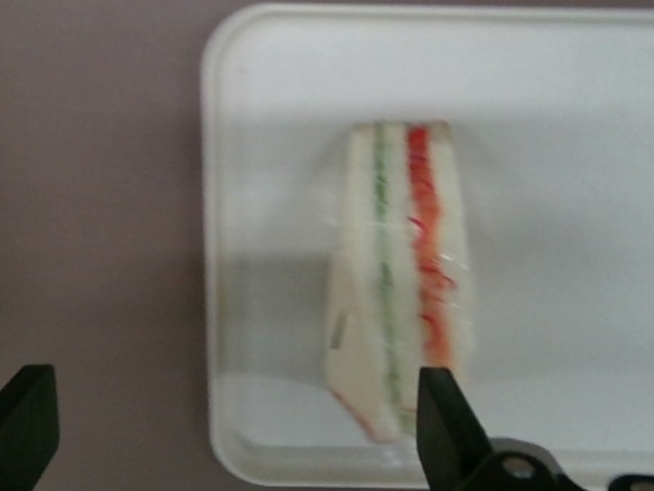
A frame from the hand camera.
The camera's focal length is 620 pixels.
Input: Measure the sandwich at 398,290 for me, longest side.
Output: 5.7 inches.
